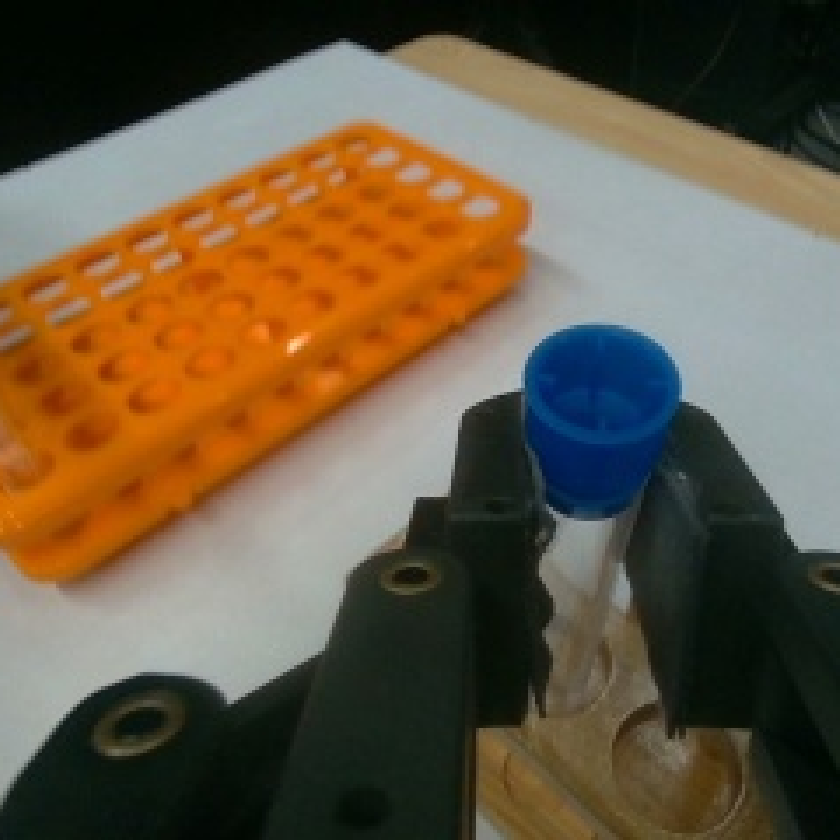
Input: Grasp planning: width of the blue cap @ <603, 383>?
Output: 0.013m.
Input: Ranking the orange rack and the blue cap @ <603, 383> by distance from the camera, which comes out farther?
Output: The orange rack.
